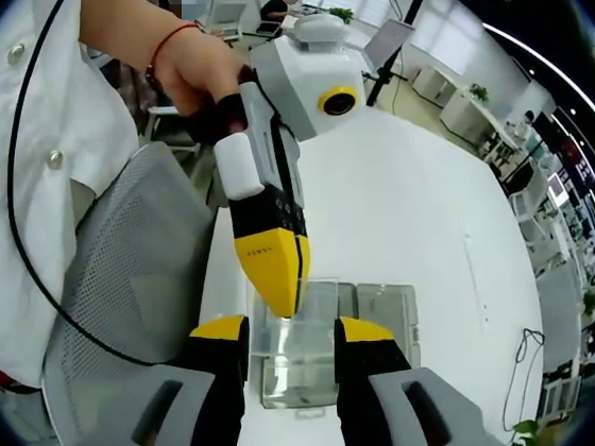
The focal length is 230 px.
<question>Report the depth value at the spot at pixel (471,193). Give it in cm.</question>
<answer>About 60.2 centimetres</answer>
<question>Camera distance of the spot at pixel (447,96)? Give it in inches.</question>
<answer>About 130.5 inches</answer>
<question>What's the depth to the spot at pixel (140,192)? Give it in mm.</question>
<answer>About 190 millimetres</answer>
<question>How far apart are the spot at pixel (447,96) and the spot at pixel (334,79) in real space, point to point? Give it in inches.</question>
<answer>About 201.2 inches</answer>
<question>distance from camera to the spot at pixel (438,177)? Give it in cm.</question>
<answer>About 57.0 centimetres</answer>
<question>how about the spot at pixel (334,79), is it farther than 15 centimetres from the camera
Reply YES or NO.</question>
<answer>NO</answer>
